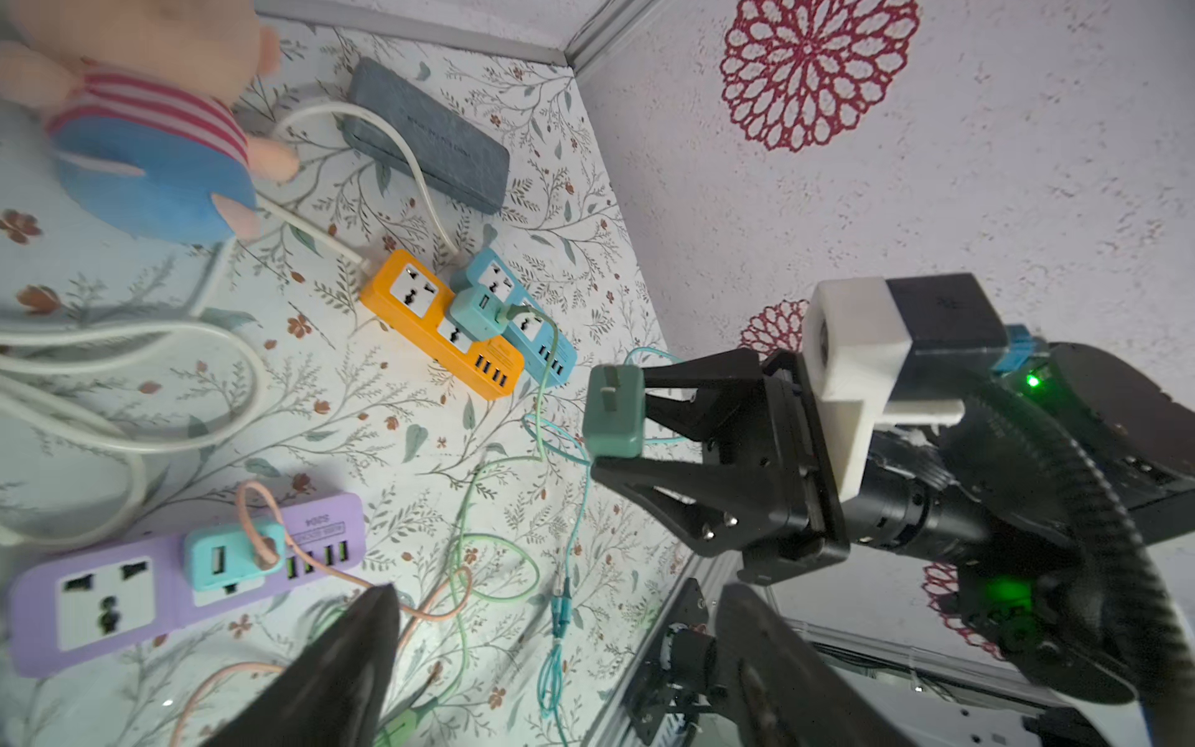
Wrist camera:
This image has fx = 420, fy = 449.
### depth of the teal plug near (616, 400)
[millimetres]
198 mm

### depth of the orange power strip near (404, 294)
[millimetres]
346 mm

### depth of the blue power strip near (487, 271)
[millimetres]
401 mm

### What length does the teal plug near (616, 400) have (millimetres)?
41 mm

